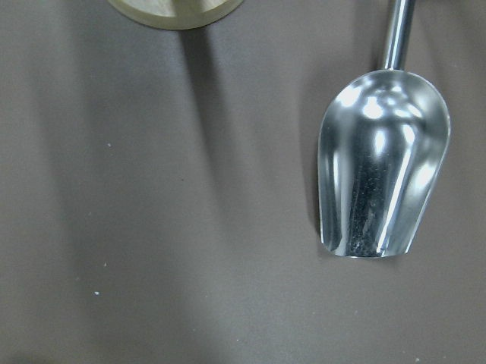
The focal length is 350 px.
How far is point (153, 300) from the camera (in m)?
0.296
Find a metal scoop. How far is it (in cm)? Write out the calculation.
Pixel: (363, 205)
Opposite edges: (325, 111), (445, 151)
Apparent size = √((445 - 325)² + (151 - 111)²) = 126 px
Physical size ≈ 9.1 cm
Depth = focal length · physical size / apparent size = 350 · 9.1 / 126 = 25.3 cm
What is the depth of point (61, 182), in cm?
29.4
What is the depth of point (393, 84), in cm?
25.4
